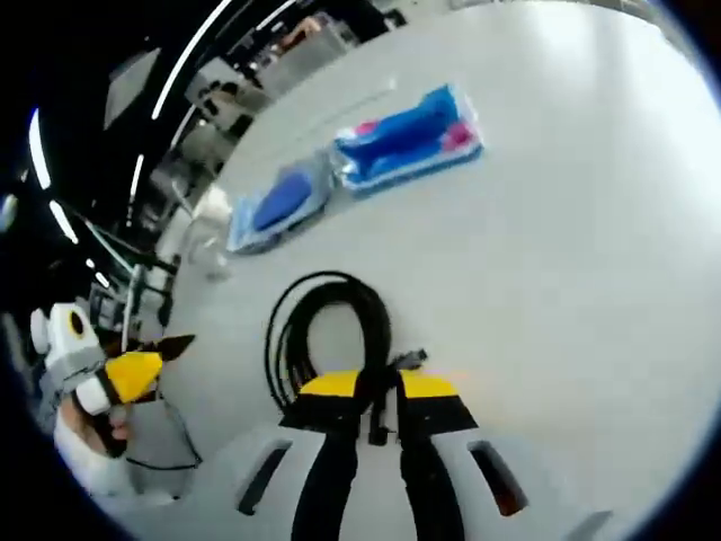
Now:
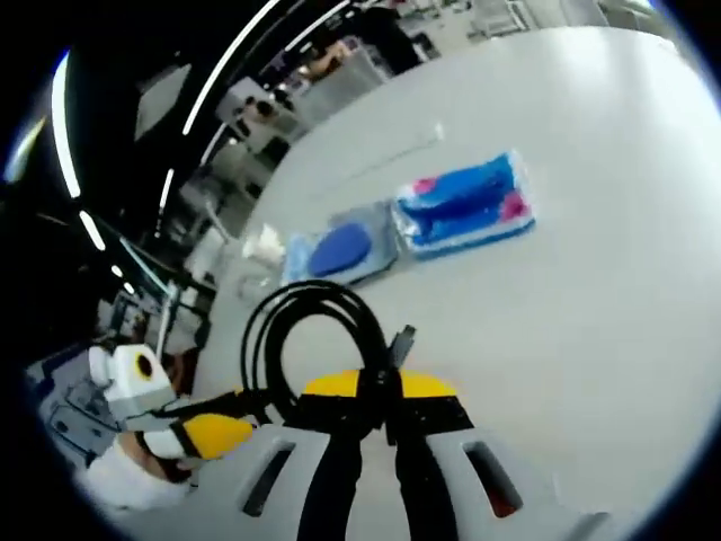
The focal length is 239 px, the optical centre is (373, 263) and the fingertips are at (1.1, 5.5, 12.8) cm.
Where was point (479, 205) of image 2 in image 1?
[420, 138]
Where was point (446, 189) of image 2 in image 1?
[386, 126]
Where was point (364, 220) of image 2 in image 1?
[306, 169]
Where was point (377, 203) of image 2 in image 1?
[318, 150]
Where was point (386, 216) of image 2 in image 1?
[325, 160]
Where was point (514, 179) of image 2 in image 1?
[457, 109]
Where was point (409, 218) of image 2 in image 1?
[346, 156]
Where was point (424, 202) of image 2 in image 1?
[362, 140]
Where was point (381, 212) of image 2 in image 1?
[320, 157]
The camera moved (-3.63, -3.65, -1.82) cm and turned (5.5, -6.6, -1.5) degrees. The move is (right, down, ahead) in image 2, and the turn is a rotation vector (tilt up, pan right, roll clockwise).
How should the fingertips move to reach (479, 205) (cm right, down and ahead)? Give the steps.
Same point in image 1: (420, 138)
Lens distortion: too large to triangulate
Depth by eye ≈ 21.4 cm
Right of the camera ≈ 10.4 cm
Down from the camera ≈ -5.7 cm
From the fingertips = (right, down, depth) - fingertips = (10.4, -5.7, 21.4) - (1.1, 5.5, 12.8) = (9.3, -11.2, 8.6) cm
Between the fingers? no
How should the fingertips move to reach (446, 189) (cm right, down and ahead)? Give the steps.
Same point in image 1: (386, 126)
Lens distortion: too large to triangulate
Depth by eye ≈ 25.3 cm
Right of the camera ≈ 8.3 cm
Down from the camera ≈ -8.4 cm
From the fingertips = (right, down, depth) - fingertips = (8.3, -8.4, 25.3) - (1.1, 5.5, 12.8) = (7.2, -13.9, 12.5) cm
Between the fingers? no
